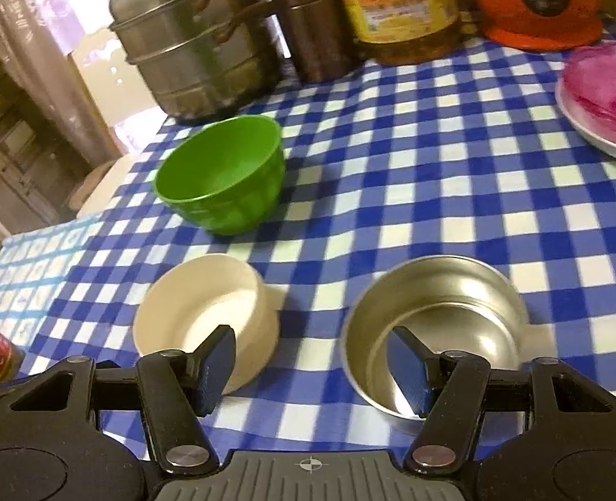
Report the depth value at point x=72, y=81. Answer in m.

1.794 meters

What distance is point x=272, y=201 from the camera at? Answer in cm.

43.7 centimeters

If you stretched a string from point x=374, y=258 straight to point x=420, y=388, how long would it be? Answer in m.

0.264 meters

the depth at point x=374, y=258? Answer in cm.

35.7 centimeters

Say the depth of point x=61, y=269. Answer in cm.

110.8 centimeters

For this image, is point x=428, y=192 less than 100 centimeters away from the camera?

yes

